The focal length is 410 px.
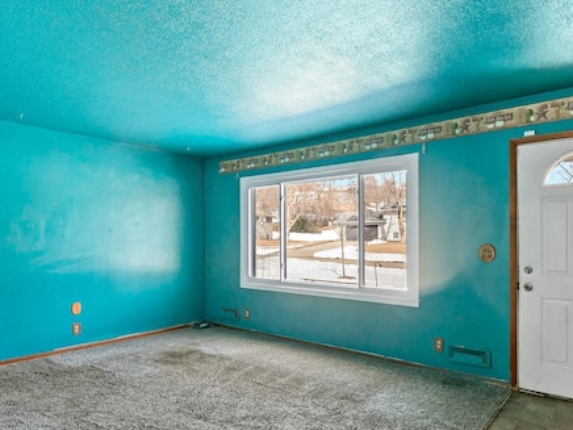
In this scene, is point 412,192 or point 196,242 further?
point 196,242

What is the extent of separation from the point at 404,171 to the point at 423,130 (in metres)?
0.45

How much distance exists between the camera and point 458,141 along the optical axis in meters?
3.65

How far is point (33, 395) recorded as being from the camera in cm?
343

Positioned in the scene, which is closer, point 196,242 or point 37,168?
point 37,168

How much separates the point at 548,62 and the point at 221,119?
282 cm

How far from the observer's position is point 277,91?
130 inches

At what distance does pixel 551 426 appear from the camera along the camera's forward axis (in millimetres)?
2527

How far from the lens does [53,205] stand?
186 inches

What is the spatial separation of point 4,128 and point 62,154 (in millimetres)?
562

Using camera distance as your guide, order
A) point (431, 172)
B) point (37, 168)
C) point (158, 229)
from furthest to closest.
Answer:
point (158, 229), point (37, 168), point (431, 172)

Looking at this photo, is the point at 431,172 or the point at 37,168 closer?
the point at 431,172

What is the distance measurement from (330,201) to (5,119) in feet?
11.1

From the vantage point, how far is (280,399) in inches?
125

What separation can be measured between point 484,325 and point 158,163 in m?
4.42

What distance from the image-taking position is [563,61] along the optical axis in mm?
2594

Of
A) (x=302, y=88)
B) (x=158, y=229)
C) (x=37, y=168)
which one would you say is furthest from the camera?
(x=158, y=229)

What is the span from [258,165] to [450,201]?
2.61m

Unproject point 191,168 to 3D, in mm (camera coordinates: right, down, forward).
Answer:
(-1329, -648, 6039)

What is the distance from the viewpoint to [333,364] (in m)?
3.96

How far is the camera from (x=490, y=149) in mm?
3441

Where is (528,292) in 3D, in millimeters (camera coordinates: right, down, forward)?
(2017, 644, 3189)

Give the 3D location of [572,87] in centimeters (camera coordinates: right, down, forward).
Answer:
(225, -100, 304)
